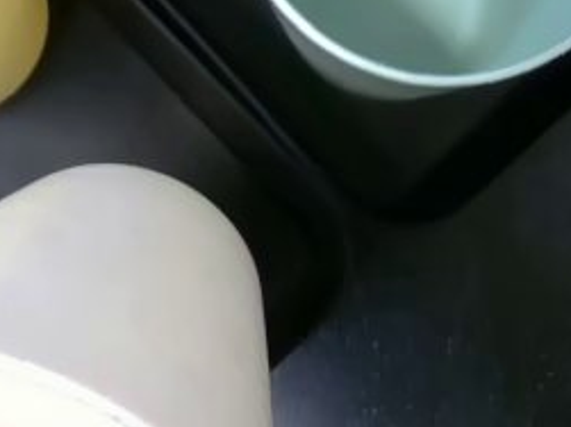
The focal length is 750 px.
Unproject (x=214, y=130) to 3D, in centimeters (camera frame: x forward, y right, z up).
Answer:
(20.7, -1.9, 2.2)

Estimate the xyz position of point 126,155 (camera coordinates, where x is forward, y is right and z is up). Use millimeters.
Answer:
(207, -44, 16)

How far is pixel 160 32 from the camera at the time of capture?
0.679ft

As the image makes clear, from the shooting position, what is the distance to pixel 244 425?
0.290 feet

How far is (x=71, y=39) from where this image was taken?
207 millimetres

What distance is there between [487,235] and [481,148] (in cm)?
2.4

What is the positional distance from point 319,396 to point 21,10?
0.123 metres

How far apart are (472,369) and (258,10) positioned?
0.115 m

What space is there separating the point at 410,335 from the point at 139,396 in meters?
0.144

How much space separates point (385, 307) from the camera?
207mm

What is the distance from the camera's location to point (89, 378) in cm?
6.9

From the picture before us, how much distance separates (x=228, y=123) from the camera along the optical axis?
20.7 cm

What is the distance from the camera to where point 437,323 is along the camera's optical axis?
8.14 inches

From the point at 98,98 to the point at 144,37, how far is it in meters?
0.021

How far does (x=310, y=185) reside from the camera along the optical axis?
20.7 cm

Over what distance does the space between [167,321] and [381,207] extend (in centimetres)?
12.4

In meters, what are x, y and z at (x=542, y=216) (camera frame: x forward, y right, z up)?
(0.207, 0.070, -0.001)

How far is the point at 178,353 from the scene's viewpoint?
0.085m
